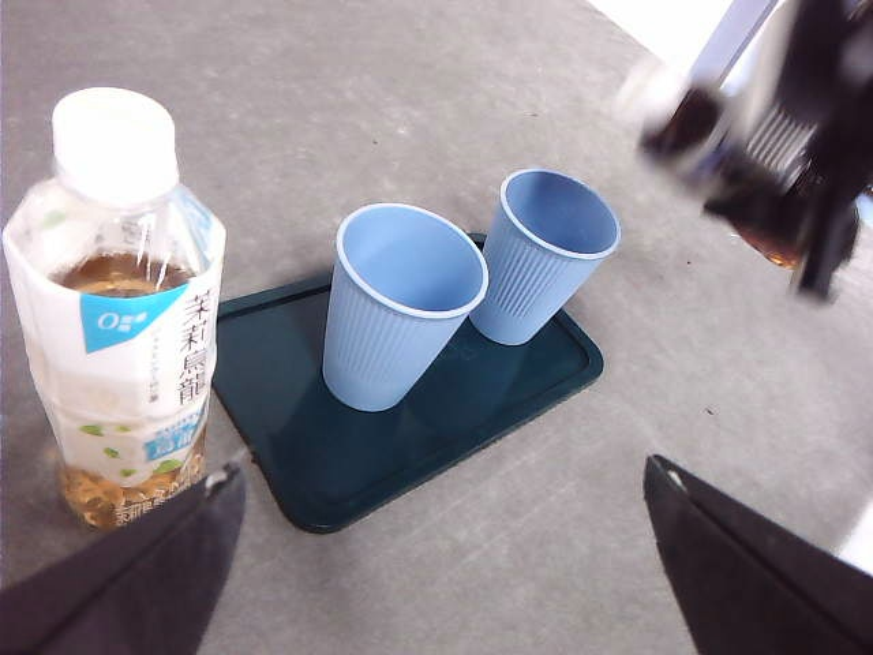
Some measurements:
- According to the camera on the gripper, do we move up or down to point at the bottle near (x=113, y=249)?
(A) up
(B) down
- A
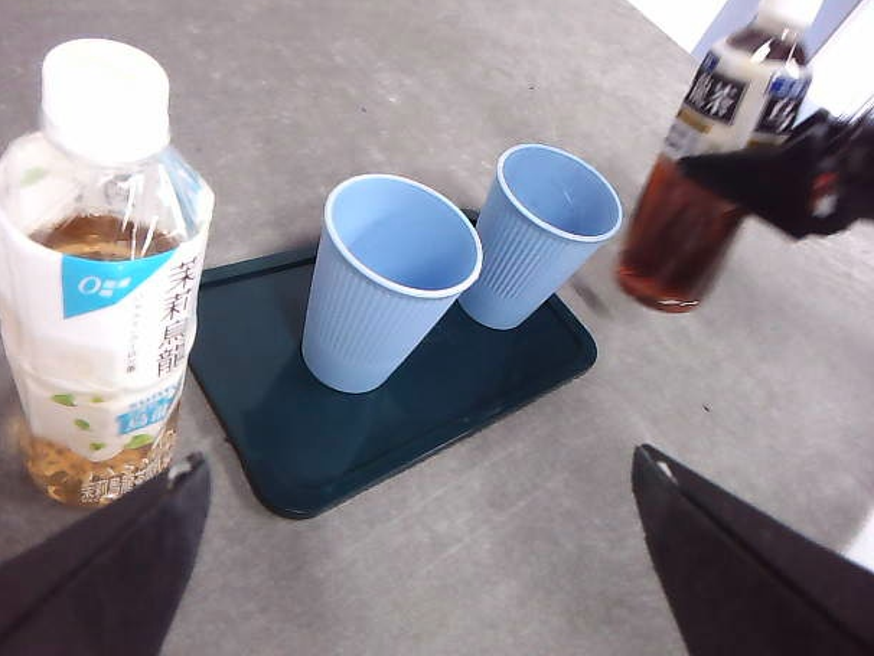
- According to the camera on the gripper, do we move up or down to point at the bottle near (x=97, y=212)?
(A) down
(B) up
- B
